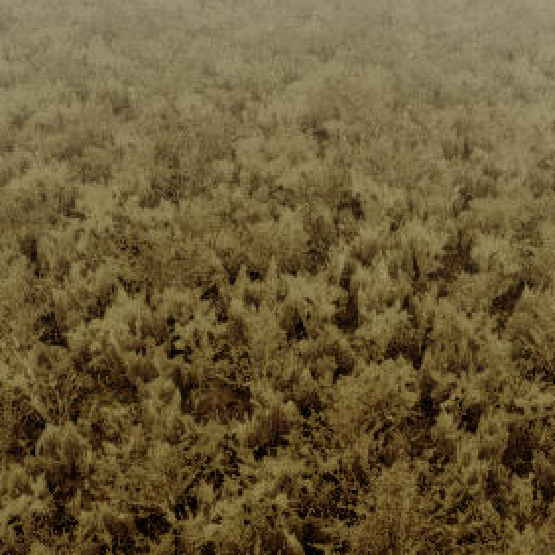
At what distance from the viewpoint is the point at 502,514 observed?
392 cm

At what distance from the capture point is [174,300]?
16.1 ft

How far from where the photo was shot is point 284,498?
11.2 ft

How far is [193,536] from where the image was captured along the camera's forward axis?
359 cm

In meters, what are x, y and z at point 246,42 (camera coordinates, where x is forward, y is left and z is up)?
(10.11, 0.50, 3.96)

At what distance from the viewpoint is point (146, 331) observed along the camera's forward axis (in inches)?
196

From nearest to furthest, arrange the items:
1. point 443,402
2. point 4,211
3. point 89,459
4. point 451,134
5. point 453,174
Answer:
point 89,459
point 443,402
point 4,211
point 453,174
point 451,134

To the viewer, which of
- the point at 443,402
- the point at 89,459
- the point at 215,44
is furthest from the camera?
the point at 215,44

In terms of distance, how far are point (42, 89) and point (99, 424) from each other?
193 inches

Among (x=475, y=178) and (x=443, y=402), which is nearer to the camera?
(x=443, y=402)

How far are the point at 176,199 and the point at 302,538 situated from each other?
12.5ft

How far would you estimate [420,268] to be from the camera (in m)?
5.68

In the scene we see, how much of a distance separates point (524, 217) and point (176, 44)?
21.7ft

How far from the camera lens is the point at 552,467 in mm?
4104

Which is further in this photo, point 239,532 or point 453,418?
point 453,418

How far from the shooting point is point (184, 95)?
8149 millimetres

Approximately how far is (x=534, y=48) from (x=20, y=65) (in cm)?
803

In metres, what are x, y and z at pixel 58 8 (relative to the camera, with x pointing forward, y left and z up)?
(11.45, 4.07, 5.04)

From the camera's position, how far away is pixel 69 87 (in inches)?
335

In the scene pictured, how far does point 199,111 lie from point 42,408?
14.5ft

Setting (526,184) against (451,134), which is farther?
(451,134)

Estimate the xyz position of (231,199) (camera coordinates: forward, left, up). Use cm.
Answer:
(629, 44, 81)

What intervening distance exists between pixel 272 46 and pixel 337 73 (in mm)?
2264
